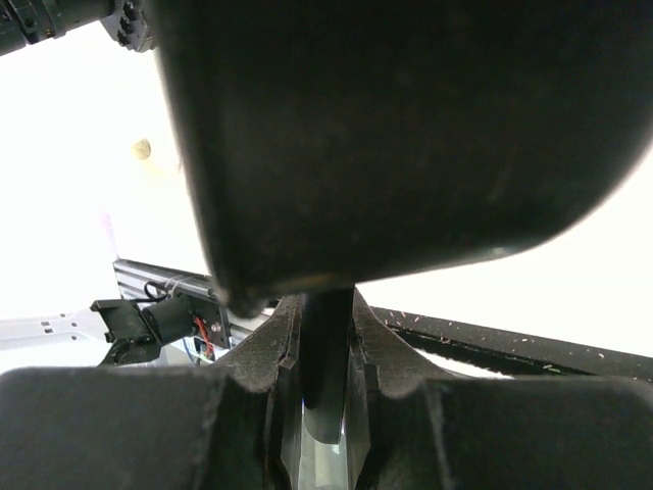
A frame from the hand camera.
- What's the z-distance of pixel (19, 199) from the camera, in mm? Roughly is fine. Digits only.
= 697
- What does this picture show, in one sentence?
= It shows a close-up view from a gripper with a big black object in front of it, over a bright white surface with robotic equipment at the left.
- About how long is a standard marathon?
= About 42 kilometres (26 miles)
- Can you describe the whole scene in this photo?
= A large, smooth black object with a rounded edge fills the upper part of the view, and a narrow dark part below it sits between two dark gripper fingers at the bottom. Behind them is a bright white surface with a small yellowish round thing on it. At the left, a black and white mechanical arm stands by a metal rail with some wires, and part of another black device shows in the top left corner.
